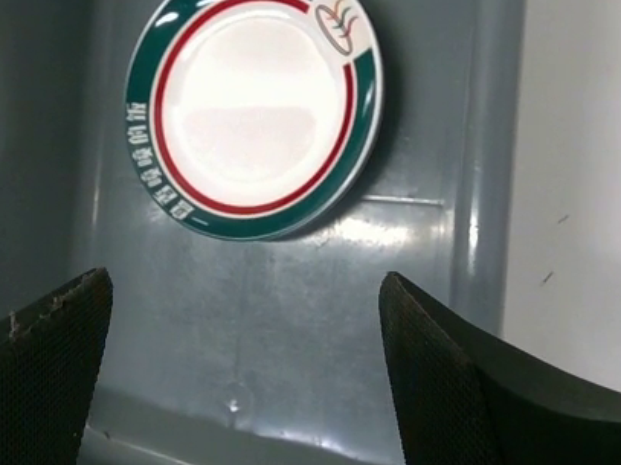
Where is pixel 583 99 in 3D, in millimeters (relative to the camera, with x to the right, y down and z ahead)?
(159, -78, 357)

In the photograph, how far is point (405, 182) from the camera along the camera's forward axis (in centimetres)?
39.4

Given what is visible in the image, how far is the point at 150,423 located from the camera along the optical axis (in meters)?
0.472

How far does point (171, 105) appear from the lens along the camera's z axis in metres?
0.431

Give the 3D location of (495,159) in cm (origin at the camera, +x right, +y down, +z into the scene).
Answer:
(7.3, -2.9, 24.2)

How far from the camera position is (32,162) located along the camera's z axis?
44.7 cm

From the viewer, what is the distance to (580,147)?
0.358m

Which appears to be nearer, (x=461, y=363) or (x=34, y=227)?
(x=461, y=363)

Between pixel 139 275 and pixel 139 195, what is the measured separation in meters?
0.064

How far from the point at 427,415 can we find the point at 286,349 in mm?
329

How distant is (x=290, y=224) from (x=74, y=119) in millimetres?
219

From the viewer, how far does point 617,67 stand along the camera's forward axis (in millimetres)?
351

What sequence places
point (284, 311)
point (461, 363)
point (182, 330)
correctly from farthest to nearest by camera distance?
point (182, 330)
point (284, 311)
point (461, 363)

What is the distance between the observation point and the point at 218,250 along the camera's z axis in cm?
44.7

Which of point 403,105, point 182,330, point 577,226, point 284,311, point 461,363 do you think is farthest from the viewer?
point 182,330

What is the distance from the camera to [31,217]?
17.74 inches

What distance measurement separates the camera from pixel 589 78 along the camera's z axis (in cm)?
35.6

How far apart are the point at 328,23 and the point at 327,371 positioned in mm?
234

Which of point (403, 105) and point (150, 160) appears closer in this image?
point (403, 105)

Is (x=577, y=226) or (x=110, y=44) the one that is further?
(x=110, y=44)

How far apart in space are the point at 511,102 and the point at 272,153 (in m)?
0.197

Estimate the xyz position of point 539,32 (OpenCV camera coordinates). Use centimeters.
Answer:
(13.8, -12.1, 36.5)

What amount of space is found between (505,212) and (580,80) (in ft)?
0.524
